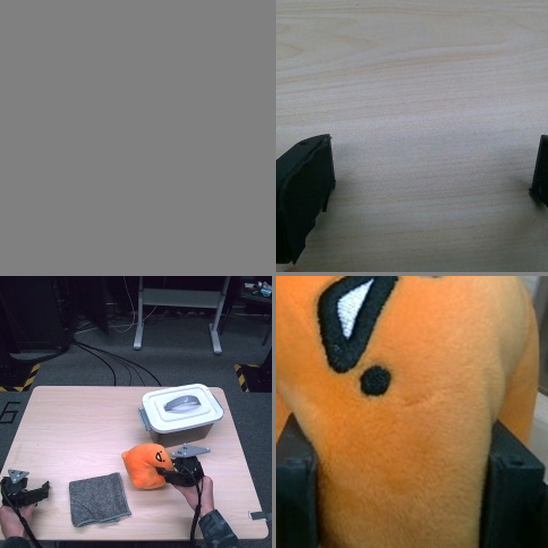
Is pixel (333, 476) out past 5.5 inches from the camera? Yes or no? No
Range to pixel (444, 342)? It's about 2.8 inches away.
How far are pixel (416, 425) and the plush toy at (370, 400) from each other? About 0.4 inches, straight-line.
Give an estimate of the distance between pixel (333, 476) and pixel (532, 509). Estimated: 1.5 inches.
Find the distance between the plush toy at (370, 400) and the camera. The camera is 2.9 inches from the plush toy at (370, 400).
Estimate the distance from the camera to pixel (412, 501). Roughly 2.8 inches from the viewpoint.
How much distance separates the camera from pixel (416, 425)? 2.8 inches or so.
Along the viewing direction, how far away is pixel (532, 509)? The depth is 3.0 inches.
